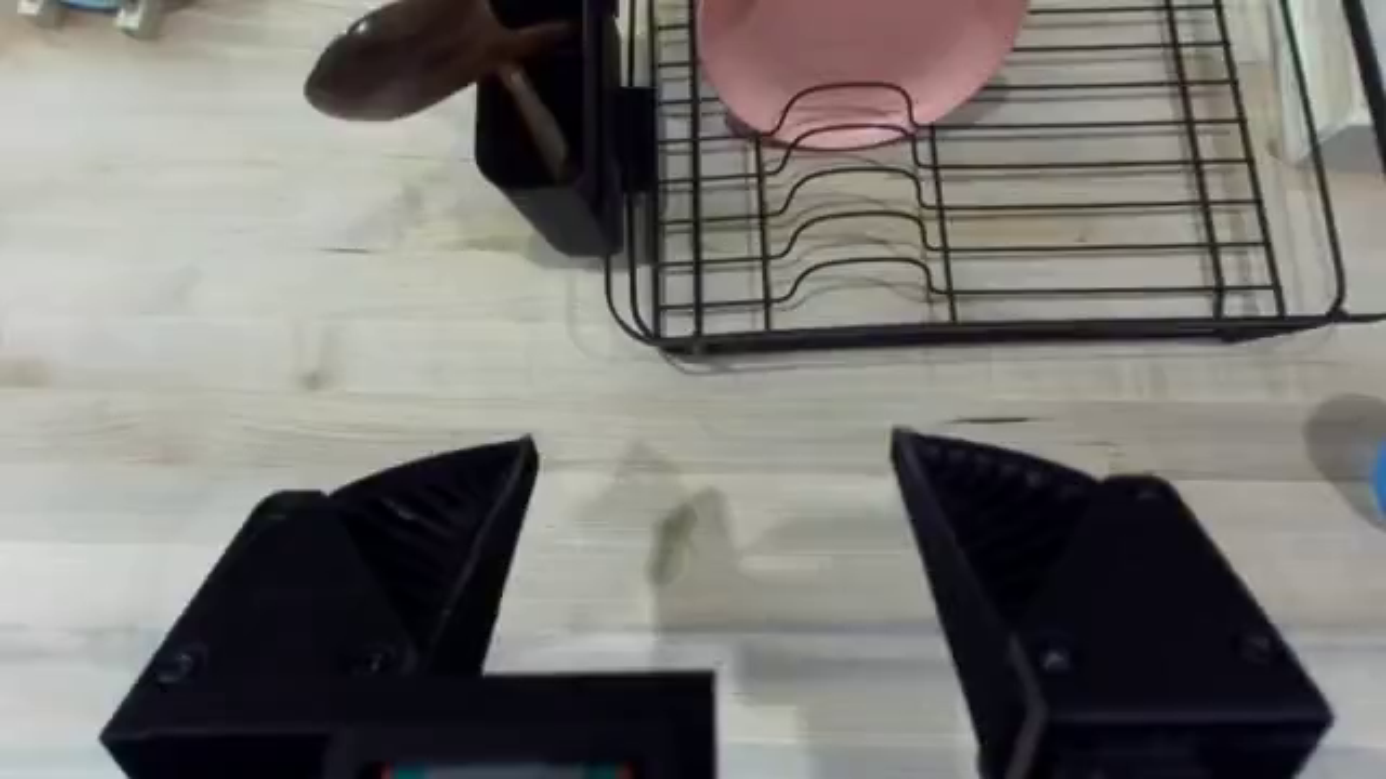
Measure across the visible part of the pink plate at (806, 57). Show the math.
Physical size: about 16.5 cm
Edges: (707, 74), (992, 74)
Size in pixels = 992 - 707 = 285 px
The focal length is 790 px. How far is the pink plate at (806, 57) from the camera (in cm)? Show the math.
Distance = focal length * physical size / size in pixels = 790 * 16.5 / 285 = 45.7 cm
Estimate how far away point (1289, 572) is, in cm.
44.6
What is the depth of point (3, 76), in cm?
53.3
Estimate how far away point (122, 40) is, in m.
0.538
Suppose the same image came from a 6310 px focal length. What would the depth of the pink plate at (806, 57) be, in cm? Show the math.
Distance = focal length * physical size / size in pixels = 6310 * 16.5 / 285 = 365.3 cm
